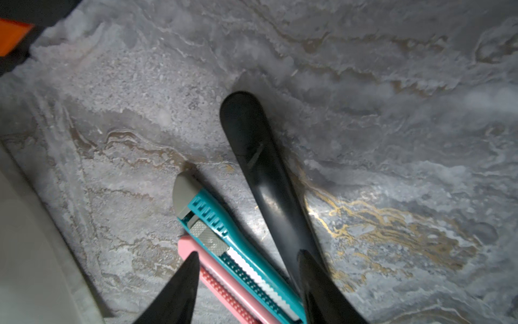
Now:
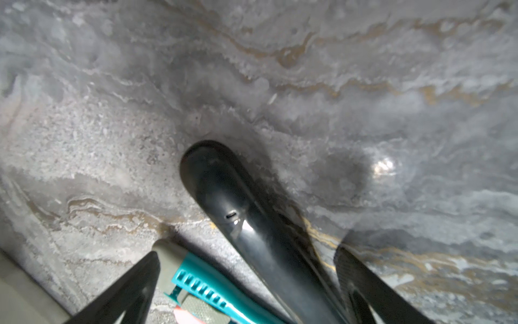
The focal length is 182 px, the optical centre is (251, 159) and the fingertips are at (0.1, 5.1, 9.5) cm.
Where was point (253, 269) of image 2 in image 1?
[257, 202]
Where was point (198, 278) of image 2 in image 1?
[209, 207]
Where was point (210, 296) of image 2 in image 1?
[215, 224]
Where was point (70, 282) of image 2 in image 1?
[83, 210]
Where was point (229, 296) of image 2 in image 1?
[230, 229]
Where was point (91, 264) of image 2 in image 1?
[110, 194]
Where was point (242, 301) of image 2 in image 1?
[239, 236]
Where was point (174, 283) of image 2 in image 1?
[189, 208]
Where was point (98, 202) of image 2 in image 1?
[136, 136]
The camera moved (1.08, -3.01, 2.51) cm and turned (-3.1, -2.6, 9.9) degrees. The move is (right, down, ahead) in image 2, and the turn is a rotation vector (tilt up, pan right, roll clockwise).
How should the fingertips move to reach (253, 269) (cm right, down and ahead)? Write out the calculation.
In image 1: (257, 202)
Lens distortion: small
With the camera's turn undone = (257, 202) rotated by (3.1, 2.6, -9.9) degrees = (272, 190)
Shift in y = 190 - 269 = -79 px
Pixels from centre = 190 - 159 = 31 px
Depth = (focal length · move down - pixels from centre · move ahead) / shift = (182 · (-3.01) - 31 · 2.51) / (-79) = (-547.82 - 77.81) / (-79) = -625.63 / (-79) = 7.9 cm
Right of the camera ≈ 0.1 cm
Down from the camera ≈ 4.5 cm
Offset = (right, down, depth) - fingertips = (0.1, 4.5, 7.9) - (0.1, 5.1, 9.5) = (0.0, -0.6, -1.6) cm
Would the fingertips close on that exact spot? maybe
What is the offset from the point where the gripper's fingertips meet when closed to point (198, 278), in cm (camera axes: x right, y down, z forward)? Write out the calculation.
In image 1: (209, 207)
Lens distortion: small
With the camera's turn undone = (209, 207) rotated by (3.1, 2.6, -9.9) degrees = (226, 202)
Shift in y = 202 - 278 = -76 px
Pixels from centre = 202 - 159 = 43 px
Depth = (focal length · move down - pixels from centre · move ahead) / shift = (182 · (-3.01) - 43 · 2.51) / (-76) = (-547.82 - 107.93) / (-76) = -655.75 / (-76) = 8.6 cm
Right of the camera ≈ -2.5 cm
Down from the camera ≈ 5.3 cm
Offset = (right, down, depth) - fingertips = (-2.5, 5.3, 8.6) - (0.1, 5.1, 9.5) = (-2.6, 0.2, -0.9) cm
Would the fingertips close on that exact spot? maybe
